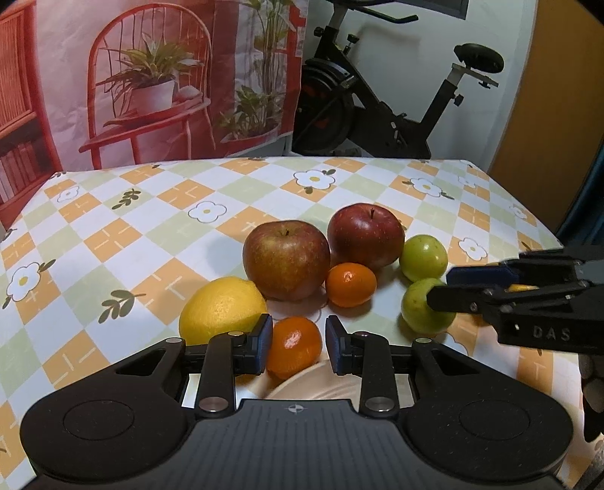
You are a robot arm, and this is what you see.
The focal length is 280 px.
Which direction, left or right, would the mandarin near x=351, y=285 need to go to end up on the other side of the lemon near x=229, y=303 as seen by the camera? Left.
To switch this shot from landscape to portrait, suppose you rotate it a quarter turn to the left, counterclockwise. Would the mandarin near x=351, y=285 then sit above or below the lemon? Above.
